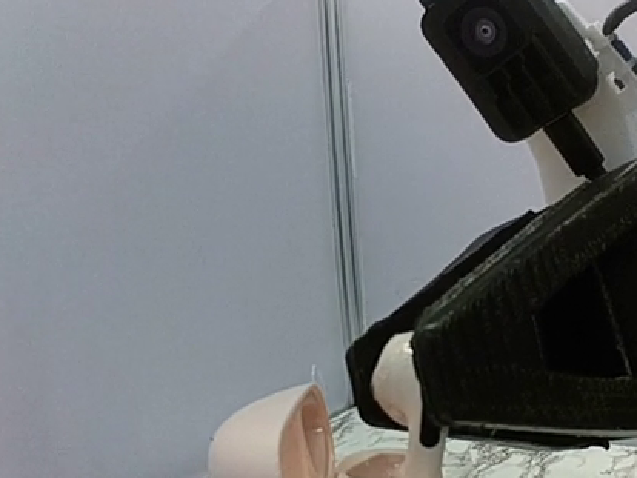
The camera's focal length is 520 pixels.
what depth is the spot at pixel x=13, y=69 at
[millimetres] Approximately 559 mm.
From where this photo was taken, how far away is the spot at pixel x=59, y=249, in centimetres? That's 60.7 cm.
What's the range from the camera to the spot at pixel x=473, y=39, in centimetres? That's 13.7 cm.
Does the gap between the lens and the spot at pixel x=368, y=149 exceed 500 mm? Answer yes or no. Yes.
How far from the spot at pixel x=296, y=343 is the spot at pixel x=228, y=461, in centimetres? Looks like 86.1 cm.
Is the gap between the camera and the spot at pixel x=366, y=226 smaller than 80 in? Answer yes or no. Yes.
